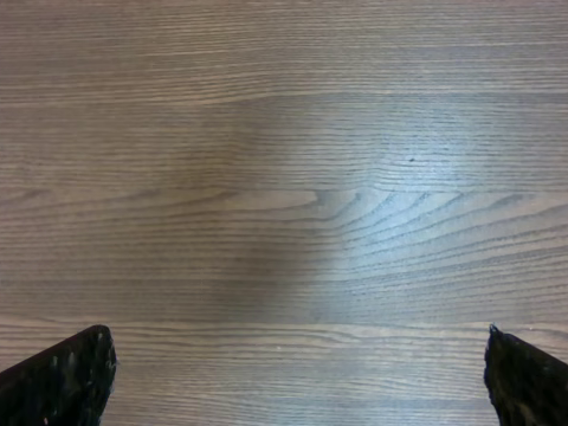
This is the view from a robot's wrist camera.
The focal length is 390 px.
The surface at <438, 367> and the surface at <78, 220> are 36.4 cm apart.
From the lens, the surface at <264, 208> is about 35.7 cm away.
The distance between the lens and the surface at <78, 220> is 37.1 cm.
The depth of the surface at <343, 178> is 35.1 cm.
Seen from the camera, the surface at <565, 175> lies at a depth of 33.5 cm.
From where the picture was taken, the surface at <438, 367> is about 34.9 cm away.
Seen from the camera, the surface at <303, 246> lies at a depth of 35.5 cm.
